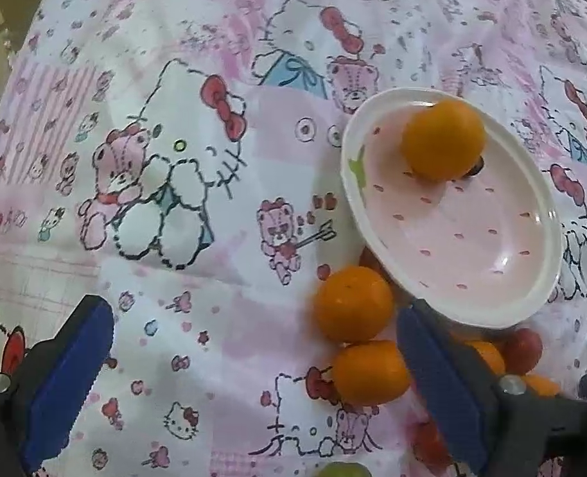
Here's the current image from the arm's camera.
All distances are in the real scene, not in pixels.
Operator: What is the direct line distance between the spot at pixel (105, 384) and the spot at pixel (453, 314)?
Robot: Approx. 192 mm
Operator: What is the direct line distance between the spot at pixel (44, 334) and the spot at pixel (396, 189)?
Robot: Approx. 247 mm
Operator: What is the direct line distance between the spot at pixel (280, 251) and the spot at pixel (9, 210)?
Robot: Approx. 186 mm
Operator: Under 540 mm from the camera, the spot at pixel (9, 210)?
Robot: Yes
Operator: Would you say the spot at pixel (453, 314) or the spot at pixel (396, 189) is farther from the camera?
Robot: The spot at pixel (396, 189)
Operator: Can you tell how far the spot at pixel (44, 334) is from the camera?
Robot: Approx. 173 mm
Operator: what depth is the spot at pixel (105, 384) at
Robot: Approx. 168 mm
